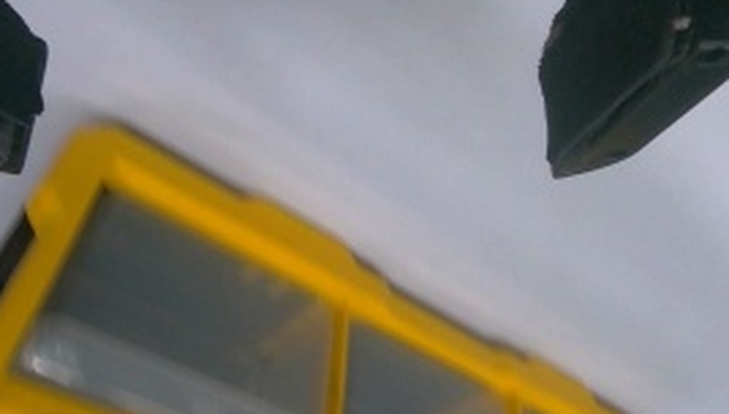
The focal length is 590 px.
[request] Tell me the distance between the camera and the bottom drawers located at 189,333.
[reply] 212mm
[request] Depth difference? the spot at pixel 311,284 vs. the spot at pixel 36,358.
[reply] 97mm
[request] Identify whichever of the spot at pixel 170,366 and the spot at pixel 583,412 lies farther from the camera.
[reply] the spot at pixel 583,412
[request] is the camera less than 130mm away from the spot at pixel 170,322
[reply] no
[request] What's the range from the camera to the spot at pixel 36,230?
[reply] 191mm
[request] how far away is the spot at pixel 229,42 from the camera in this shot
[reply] 207mm
